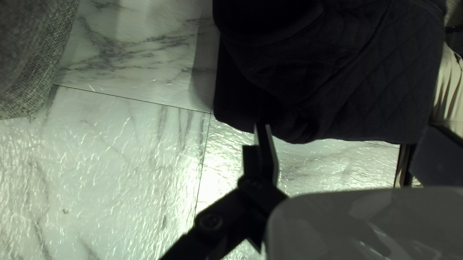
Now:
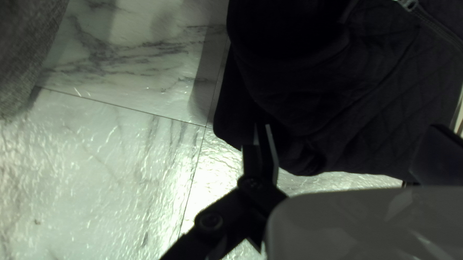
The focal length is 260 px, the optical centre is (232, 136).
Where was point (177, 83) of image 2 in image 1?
[181, 74]
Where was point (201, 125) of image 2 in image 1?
[206, 111]
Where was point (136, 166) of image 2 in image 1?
[150, 154]
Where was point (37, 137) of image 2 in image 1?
[59, 132]
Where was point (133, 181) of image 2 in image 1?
[149, 168]
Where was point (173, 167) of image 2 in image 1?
[184, 153]
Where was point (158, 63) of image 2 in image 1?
[162, 56]
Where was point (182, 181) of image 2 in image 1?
[193, 166]
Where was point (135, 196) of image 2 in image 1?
[152, 182]
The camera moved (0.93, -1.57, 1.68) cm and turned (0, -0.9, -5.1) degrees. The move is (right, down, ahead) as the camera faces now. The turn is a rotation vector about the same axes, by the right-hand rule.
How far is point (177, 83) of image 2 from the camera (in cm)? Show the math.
Same point in image 1: (181, 74)
Lens distortion: small
With the camera's turn undone = (181, 74) rotated by (0, 0.9, 5.1) degrees = (191, 70)
Shift in x = 191 − 177 = 14 px
Pixels from centre = 191 − 232 = -41 px
Depth = (focal length × move right − pixels from centre × move ahead) / shift = (260 × 0.93 − (-41) × 1.68) / 14 = (241.8 − (-68.88)) / 14 = 310.68 / 14 = 22.2 cm
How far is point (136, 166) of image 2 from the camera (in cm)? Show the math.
Same point in image 1: (150, 154)
Lens distortion: small
With the camera's turn undone = (150, 154) rotated by (0, 0.9, 5.1) degrees = (153, 147)
Shift in y = 147 − 166 = -19 px
Pixels from centre = 147 − 136 = 11 px
Depth = (focal length × move down − pixels from centre × move ahead) / shift = (260 × (-1.57) − 11 × 1.68) / (-19) = (-408.2 − 18.48) / (-19) = -426.68 / (-19) = 22.5 cm
